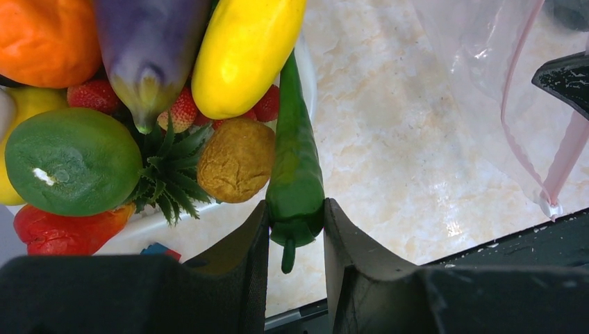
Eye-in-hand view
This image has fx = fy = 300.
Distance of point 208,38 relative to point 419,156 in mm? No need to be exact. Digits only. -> 299
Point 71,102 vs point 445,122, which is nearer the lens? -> point 71,102
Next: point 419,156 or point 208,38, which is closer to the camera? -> point 208,38
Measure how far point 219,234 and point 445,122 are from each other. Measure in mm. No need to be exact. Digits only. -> 332
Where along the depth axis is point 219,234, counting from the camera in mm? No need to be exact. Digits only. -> 404
